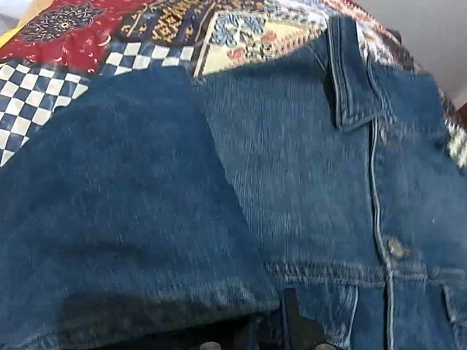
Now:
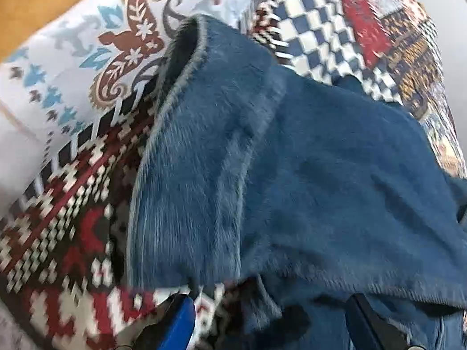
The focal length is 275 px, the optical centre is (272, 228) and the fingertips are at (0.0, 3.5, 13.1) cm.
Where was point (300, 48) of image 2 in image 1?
out of view
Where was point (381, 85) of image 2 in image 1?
[127, 60]
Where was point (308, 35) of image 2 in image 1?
out of view
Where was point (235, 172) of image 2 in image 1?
out of view
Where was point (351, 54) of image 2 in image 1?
[55, 86]
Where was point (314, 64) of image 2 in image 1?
[17, 143]
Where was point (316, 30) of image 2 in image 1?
[2, 120]
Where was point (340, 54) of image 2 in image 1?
[48, 97]
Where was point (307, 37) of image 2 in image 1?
out of view
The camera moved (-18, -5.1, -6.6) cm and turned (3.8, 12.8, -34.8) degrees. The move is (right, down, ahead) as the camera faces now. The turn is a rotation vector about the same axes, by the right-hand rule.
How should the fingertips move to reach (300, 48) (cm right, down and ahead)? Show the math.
Same point in image 1: out of view, so can't triangulate
Estimated depth ≈ 15.3 cm
Right of the camera ≈ 1.9 cm
Down from the camera ≈ -12.0 cm
From the fingertips = (right, down, depth) - fingertips = (1.9, -12.0, 15.3) - (0.0, 3.5, 13.1) = (1.9, -15.5, 2.2) cm
If I closed now, would that point be between the fingertips? no
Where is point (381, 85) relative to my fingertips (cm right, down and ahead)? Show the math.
Same point in image 1: (127, 60)
Lens distortion: too large to triangulate
Estimated depth ≈ 24.2 cm
Right of the camera ≈ 11.5 cm
Down from the camera ≈ -14.9 cm
From the fingertips = (right, down, depth) - fingertips = (11.5, -14.9, 24.2) - (0.0, 3.5, 13.1) = (11.5, -18.4, 11.1) cm
If I closed now, would that point be between the fingertips? no
